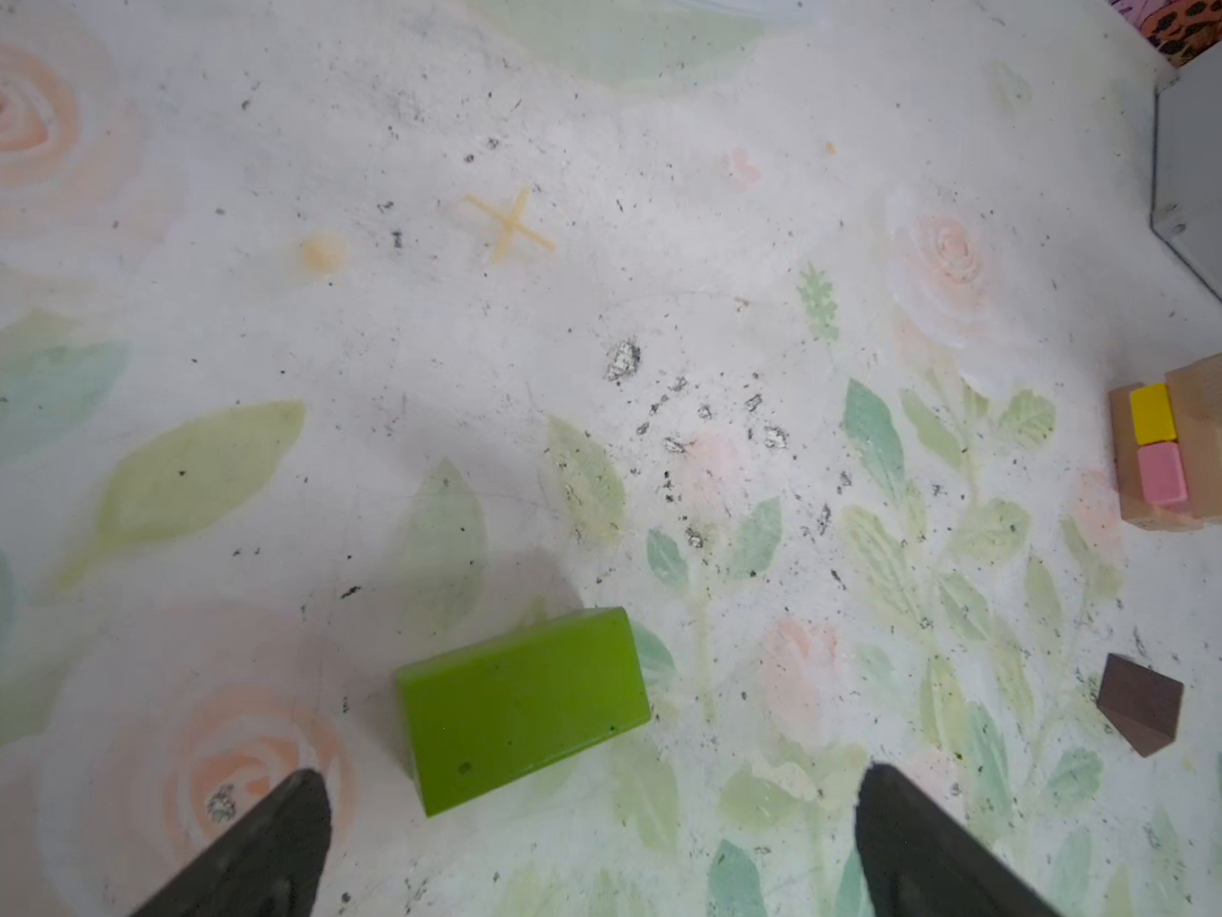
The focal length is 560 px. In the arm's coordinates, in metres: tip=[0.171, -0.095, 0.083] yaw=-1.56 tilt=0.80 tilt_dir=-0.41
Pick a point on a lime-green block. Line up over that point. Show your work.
Lime-green block: pixel (522, 706)
Where the gripper would land: (515, 753)
Offset right in the picture ≈ 0.001 m
Offset up in the picture ≈ 0.010 m
Picture right, in the arm's axes = (cos(yaw), sin(yaw)) = (cos(-1.56), sin(-1.56)) = (0.011, -1.000)
Picture up, in the arm's axes = (-sin(yaw), cos(yaw)) = (1.000, 0.011)
Move = offset right × picture right + offset up × picture up = 0.001 × (0.011, -1.000) + 0.010 × (1.000, 0.011) = (0.010, -0.001) m
Target = tip + move = (0.171, -0.095) + (0.010, -0.001) = (0.181, -0.096) m
Length of the move = √(0.010² + (-0.001)²) = 0.010 m
Lined up already (within 0.02 m)? 0.010 < 0.02, so yes
